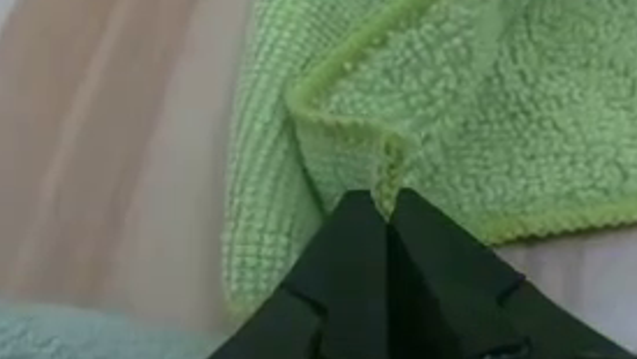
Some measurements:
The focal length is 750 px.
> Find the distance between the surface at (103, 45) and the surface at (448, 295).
9.2 centimeters or so.
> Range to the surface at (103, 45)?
It's roughly 14.1 centimeters from the lens.
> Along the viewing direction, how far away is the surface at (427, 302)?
Somewhere near 7.6 centimeters.
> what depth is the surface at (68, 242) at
I'd say 12.6 centimeters.
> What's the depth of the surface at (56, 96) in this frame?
I'd say 13.7 centimeters.
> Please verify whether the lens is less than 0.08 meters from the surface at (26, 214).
No.
